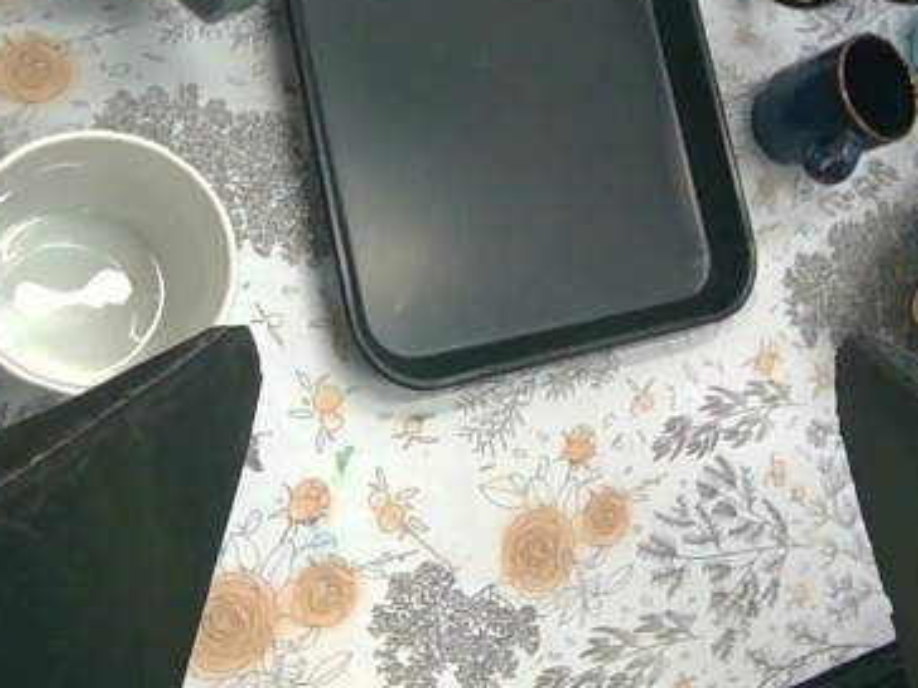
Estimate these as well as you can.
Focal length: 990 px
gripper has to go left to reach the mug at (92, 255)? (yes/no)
yes
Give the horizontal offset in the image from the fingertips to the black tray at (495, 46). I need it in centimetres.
It comes to 3.1 centimetres to the left.
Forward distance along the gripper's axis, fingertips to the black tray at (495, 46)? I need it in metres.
0.323 metres more.
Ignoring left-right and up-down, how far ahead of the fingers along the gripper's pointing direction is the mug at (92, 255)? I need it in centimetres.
16.4 centimetres ahead.
